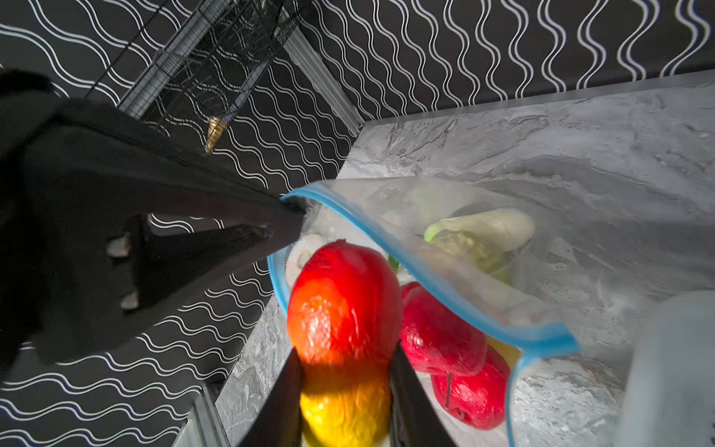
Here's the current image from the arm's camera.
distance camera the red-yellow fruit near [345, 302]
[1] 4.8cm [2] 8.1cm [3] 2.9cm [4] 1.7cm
2
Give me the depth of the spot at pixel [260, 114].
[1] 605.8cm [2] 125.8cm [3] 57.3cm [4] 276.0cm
3
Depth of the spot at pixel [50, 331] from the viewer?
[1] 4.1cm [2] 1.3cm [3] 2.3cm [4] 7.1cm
4
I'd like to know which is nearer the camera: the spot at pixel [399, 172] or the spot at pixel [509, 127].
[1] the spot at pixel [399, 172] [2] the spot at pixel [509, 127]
2
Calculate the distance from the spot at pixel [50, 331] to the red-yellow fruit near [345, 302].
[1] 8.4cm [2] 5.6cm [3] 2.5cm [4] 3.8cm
1
